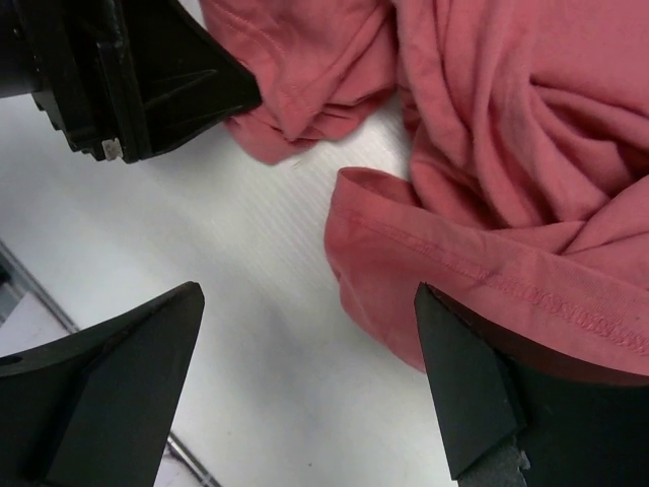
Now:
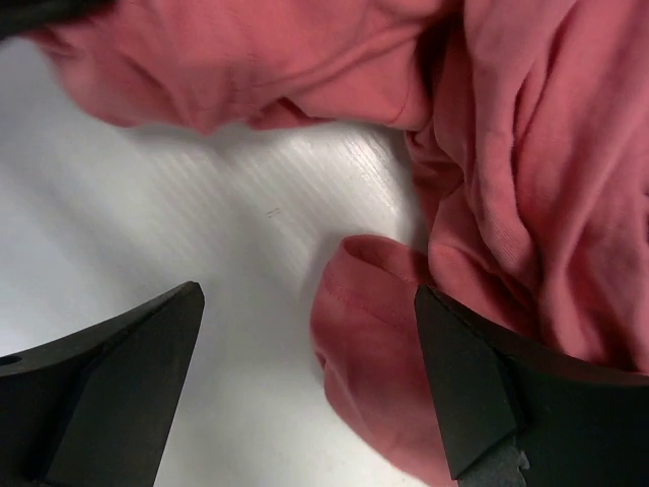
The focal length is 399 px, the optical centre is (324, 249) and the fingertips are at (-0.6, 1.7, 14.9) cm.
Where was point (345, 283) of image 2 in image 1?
[347, 206]
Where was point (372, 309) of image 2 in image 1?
[369, 225]
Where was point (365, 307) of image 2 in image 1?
[363, 223]
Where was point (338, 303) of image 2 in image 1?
[342, 223]
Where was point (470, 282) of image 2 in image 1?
[446, 193]
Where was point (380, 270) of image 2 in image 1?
[373, 193]
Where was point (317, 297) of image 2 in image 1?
[328, 221]
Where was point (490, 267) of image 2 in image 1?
[453, 173]
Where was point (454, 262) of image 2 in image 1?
[429, 176]
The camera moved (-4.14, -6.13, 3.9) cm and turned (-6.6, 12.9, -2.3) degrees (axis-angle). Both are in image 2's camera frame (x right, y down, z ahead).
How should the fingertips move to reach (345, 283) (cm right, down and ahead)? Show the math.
Same point in image 1: (347, 206)
Lens distortion: small
Corrected for the turn = (347, 206) rotated by (6.6, -12.9, 2.3) degrees = (259, 157)
Shift in y = 157 − 283 = -126 px
Pixels from centre = 157 − 249 = -92 px
Depth = (focal length × move down − pixels from centre × move ahead) / shift = (399 × (-6.13) − (-92) × 3.9) / (-126) = (-2445.87 − (-358.8)) / (-126) = -2087.07 / (-126) = 16.6 cm
Right of the camera = (x − centre x) × depth / focal length = (345 − 324) × 16.6 / 399 = 0.9 cm
Down from the camera = (y − centre y) × depth / focal length = (283 − 249) × 16.6 / 399 = 1.4 cm
From the fingertips = (right, down, depth) − fingertips = (0.9, 1.4, 16.6) − (-0.6, 1.7, 14.9) = (1.5, -0.3, 1.7) cm
Would closing now pinch that exact spot? maybe
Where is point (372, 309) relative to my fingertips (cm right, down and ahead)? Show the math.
Same point in image 1: (369, 225)
Lens distortion: small
Corrected for the turn = (369, 225) rotated by (6.6, -12.9, 2.3) degrees = (281, 178)
Shift in y = 178 − 309 = -131 px
Pixels from centre = 178 − 249 = -71 px
Depth = (focal length × move down − pixels from centre × move ahead) / shift = (399 × (-6.13) − (-71) × 3.9) / (-131) = (-2445.87 − (-276.9)) / (-131) = -2168.97 / (-131) = 16.6 cm
Right of the camera = (x − centre x) × depth / focal length = (372 − 324) × 16.6 / 399 = 2.0 cm
Down from the camera = (y − centre y) × depth / focal length = (309 − 249) × 16.6 / 399 = 2.5 cm
From the fingertips = (right, down, depth) − fingertips = (2.0, 2.5, 16.6) − (-0.6, 1.7, 14.9) = (2.6, 0.8, 1.7) cm
Would closing now pinch that exact spot? no
